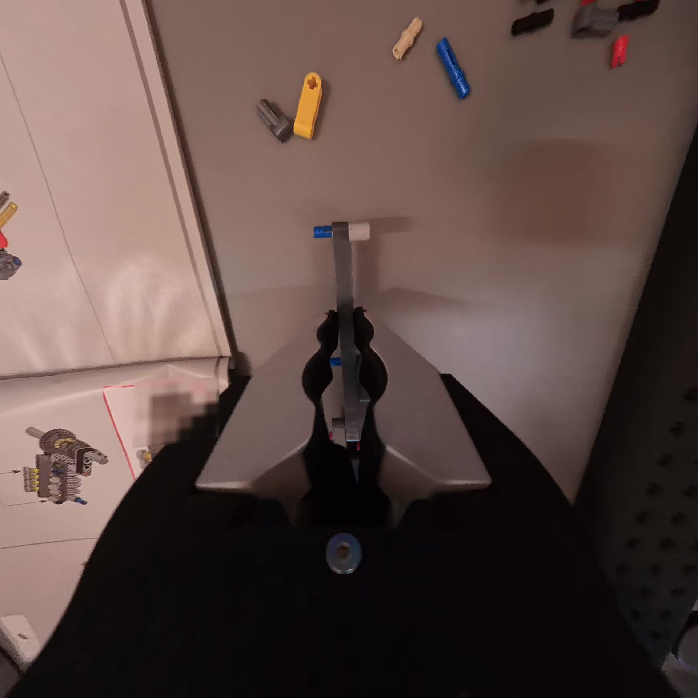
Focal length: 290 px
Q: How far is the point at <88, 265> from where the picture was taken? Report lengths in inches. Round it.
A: 6 inches.
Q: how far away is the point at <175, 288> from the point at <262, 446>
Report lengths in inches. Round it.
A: 5 inches.
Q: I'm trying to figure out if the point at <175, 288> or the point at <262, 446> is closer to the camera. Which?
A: The point at <262, 446>.
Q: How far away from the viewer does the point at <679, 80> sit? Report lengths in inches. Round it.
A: 5 inches.
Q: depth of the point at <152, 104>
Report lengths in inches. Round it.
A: 5 inches.
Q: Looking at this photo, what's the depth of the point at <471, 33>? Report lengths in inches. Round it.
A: 5 inches.
